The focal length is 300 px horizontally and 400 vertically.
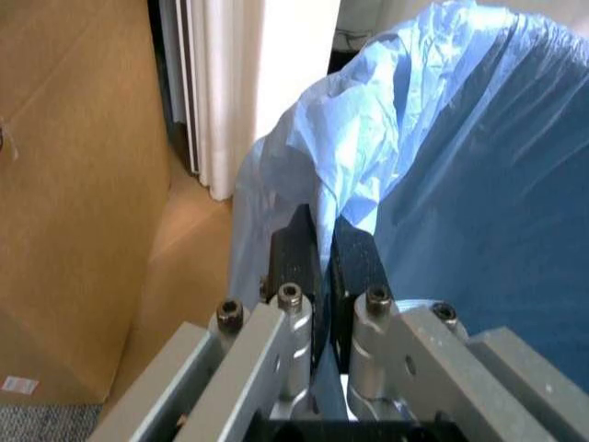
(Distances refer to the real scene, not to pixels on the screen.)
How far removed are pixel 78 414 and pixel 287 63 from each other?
0.45 m

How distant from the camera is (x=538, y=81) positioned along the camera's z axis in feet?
0.51

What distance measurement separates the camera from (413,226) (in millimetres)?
220

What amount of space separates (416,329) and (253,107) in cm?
37.1

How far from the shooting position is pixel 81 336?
327 mm

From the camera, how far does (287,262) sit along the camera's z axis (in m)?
0.10

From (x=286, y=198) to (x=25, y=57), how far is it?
22.9 cm

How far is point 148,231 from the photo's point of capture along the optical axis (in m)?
0.47

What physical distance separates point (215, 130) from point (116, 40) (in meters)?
0.16

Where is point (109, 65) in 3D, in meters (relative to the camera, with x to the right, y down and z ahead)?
(-0.198, -0.128, 0.322)

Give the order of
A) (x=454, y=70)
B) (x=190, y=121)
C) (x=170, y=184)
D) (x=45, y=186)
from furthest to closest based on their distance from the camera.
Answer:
(x=170, y=184) → (x=190, y=121) → (x=45, y=186) → (x=454, y=70)

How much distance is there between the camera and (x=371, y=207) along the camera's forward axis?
13.4 cm

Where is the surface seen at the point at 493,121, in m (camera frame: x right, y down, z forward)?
(0.117, -0.044, 0.172)

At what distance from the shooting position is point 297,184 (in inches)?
4.92

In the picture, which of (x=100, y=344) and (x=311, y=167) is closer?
(x=311, y=167)

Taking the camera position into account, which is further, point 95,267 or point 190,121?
point 190,121

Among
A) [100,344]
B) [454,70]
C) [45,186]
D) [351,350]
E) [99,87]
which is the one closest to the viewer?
[351,350]

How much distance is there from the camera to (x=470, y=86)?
0.520 feet

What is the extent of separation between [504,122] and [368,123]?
4.46 inches

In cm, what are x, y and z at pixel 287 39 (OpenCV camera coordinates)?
(-0.5, -17.6, 38.0)

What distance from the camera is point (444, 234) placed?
0.723 ft

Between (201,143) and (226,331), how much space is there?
449 mm

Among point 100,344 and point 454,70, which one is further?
point 100,344
